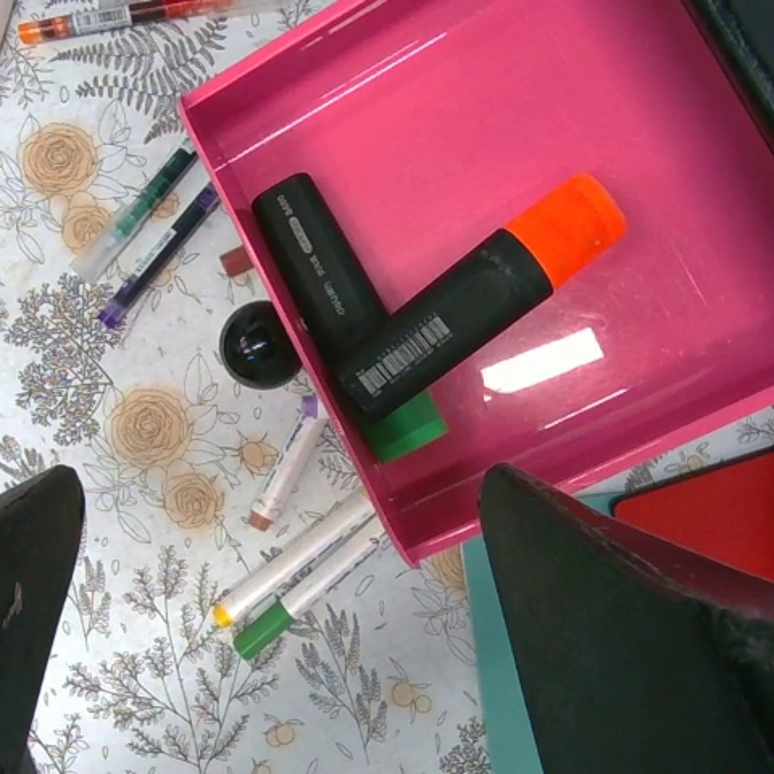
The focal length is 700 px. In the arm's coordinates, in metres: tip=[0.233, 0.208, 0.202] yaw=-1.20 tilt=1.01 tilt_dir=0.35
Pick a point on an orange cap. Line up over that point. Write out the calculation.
Orange cap: at (570, 226)
Where the gripper would land: (270, 484)
Error right in the image ≈ 0.094 m
Error up in the image ≈ 0.080 m
Image right, in the arm's axes = (cos(yaw), sin(yaw)) = (cos(-1.20), sin(-1.20)) = (0.362, -0.932)
Image up, in the arm's axes = (-sin(yaw), cos(yaw)) = (0.932, 0.362)
Move = error right · image right + error up · image up = 0.094 · (0.362, -0.932) + 0.080 · (0.932, 0.362) = (0.109, -0.059) m
Target = tip + move = (0.233, 0.208) + (0.109, -0.059) = (0.342, 0.149) m
Distance to move = √(0.109² + (-0.059)²) = 0.124 m
Lined up before the move (within 0.02 m)? 0.124 ≥ 0.02, so no
